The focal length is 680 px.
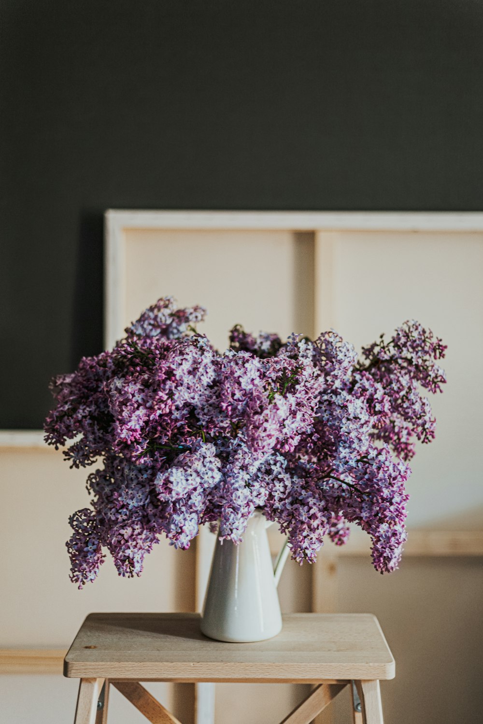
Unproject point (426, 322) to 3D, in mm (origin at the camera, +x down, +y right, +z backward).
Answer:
(-96, 452, -1675)

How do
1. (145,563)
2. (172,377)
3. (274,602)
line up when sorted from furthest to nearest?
1. (145,563)
2. (274,602)
3. (172,377)

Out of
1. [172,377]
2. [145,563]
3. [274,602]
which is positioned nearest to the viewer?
[172,377]

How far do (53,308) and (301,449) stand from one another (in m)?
0.85

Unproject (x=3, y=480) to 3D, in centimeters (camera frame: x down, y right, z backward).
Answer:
(28, -57, -164)

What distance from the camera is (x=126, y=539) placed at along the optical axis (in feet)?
3.17

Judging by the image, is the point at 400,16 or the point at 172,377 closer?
the point at 172,377

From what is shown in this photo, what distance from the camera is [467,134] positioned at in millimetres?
1674

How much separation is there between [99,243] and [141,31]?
1.73 ft

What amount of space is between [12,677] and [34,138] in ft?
4.28

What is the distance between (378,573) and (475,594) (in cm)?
24

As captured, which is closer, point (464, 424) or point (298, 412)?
point (298, 412)

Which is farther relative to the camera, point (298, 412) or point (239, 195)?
point (239, 195)

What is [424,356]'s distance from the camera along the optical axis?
1098 millimetres

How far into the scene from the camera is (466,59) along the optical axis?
5.47 feet

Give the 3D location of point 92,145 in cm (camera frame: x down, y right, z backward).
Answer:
(-53, -37, -168)

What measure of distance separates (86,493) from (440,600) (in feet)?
2.93

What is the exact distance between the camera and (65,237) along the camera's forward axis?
1.67m

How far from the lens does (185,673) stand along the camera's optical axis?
3.43 feet

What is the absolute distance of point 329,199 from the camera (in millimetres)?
1669

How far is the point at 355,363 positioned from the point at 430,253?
2.05 ft

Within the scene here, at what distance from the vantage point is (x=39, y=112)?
5.49 ft

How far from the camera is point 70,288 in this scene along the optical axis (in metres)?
1.67
